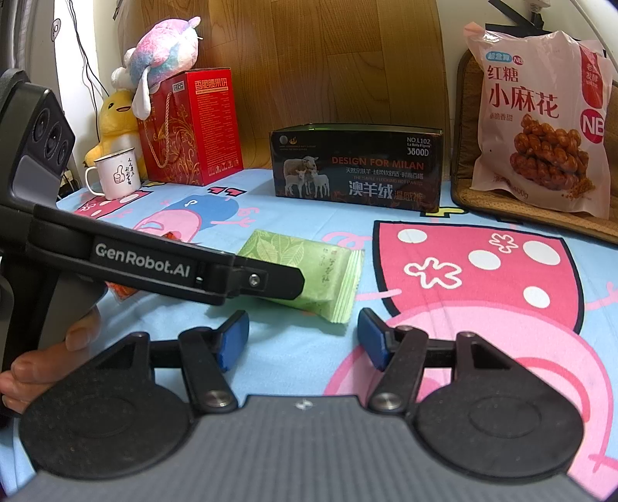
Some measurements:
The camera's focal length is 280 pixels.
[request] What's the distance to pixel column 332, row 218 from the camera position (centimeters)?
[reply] About 28.9 centimeters from the camera.
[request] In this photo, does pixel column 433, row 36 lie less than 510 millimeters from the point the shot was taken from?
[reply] Yes
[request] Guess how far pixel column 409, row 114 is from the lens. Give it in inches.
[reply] It's about 15.1 inches away.
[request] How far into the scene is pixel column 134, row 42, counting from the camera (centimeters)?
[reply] Close to 49.0 centimeters.
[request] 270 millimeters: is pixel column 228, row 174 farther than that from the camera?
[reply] Yes
